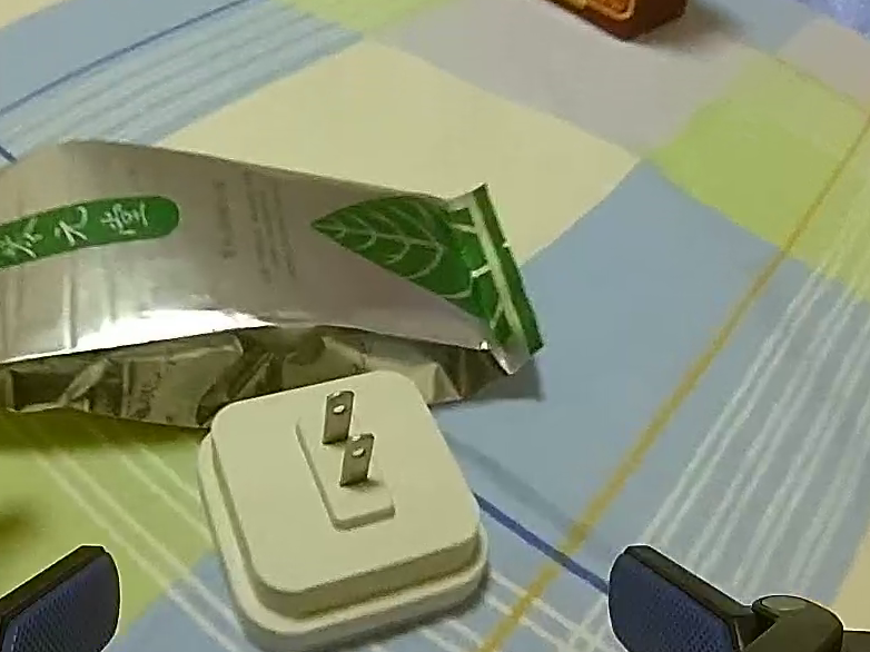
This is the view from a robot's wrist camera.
If a person has spotted the white two-prong power adapter @ x=336, y=496, is looking rightward in the picture the right advice for finding the packet @ x=157, y=285? -> no
In pixel coordinates where y counts downward from the top row, which of the white two-prong power adapter @ x=336, y=496 or the packet @ x=157, y=285 has the larger y value? -> the white two-prong power adapter
After rotating the image 180 degrees, is the packet @ x=157, y=285 on the right or left of the white two-prong power adapter @ x=336, y=496? -> right
Suppose the picture is drawn on a screen starting at its top row. Which shows up first, the packet @ x=157, y=285 or the white two-prong power adapter @ x=336, y=496? -> the packet
